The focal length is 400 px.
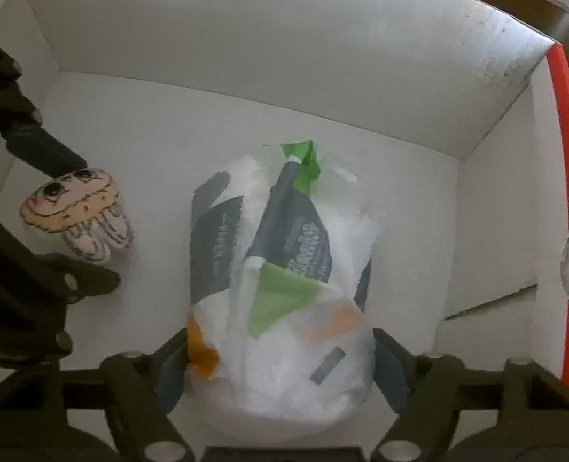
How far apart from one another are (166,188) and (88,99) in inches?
3.56

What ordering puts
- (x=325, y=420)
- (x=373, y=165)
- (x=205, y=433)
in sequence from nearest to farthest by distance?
(x=325, y=420) < (x=205, y=433) < (x=373, y=165)

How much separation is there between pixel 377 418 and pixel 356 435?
0.040 ft

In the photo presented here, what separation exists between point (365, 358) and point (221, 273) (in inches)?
1.96

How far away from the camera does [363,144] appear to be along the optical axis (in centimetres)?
22.1

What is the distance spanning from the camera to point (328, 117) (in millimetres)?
225

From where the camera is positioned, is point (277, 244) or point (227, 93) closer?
point (277, 244)

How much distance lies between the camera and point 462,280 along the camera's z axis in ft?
0.61

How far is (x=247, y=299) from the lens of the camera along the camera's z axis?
108mm

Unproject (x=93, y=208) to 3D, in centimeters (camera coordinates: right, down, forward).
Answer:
(-8.0, -1.0, 15.3)

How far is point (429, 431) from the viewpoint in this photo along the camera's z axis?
0.197 ft

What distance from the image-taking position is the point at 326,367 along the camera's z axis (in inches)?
4.22

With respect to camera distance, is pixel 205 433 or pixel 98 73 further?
pixel 98 73

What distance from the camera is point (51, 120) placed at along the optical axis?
215 millimetres

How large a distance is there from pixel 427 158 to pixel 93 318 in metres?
0.20

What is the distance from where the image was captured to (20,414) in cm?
5.6

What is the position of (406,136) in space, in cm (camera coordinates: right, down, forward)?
(7.2, -5.6, 22.3)

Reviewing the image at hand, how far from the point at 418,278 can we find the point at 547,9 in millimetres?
2090

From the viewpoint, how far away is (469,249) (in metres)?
0.19

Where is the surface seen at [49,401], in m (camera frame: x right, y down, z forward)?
(-0.049, 0.035, 0.066)

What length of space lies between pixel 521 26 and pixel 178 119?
0.18 metres

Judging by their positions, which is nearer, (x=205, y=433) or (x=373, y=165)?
(x=205, y=433)

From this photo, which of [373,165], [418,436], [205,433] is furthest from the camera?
[373,165]
